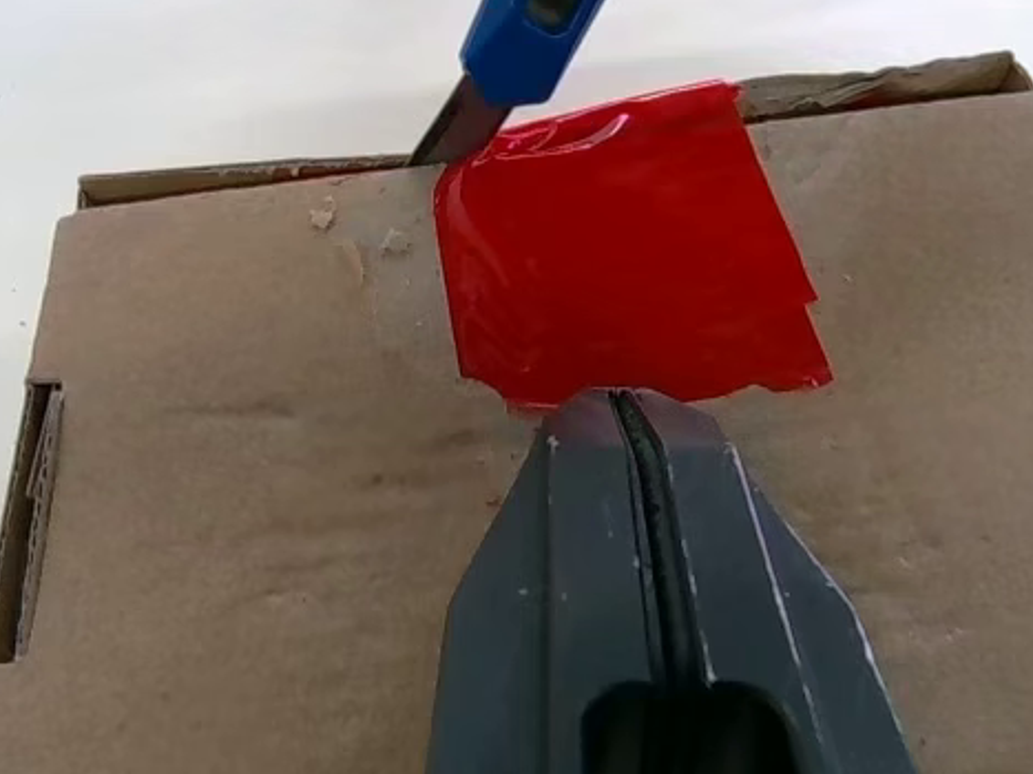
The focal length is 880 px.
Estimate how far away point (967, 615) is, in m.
0.09
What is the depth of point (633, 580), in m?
0.06
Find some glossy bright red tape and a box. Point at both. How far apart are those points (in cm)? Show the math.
Glossy bright red tape: pixel (616, 242), depth ≈ 11.1 cm
Box: pixel (262, 472), depth ≈ 10.0 cm
Offset across the image ≈ 5.0 cm
Depth offset = 11.1 - 10.0 = 1.1 cm
Total distance = √(offset across the image² + depth offset²) = √(5.0² + 1.1²) = 5.1 cm
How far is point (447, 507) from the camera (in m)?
0.10
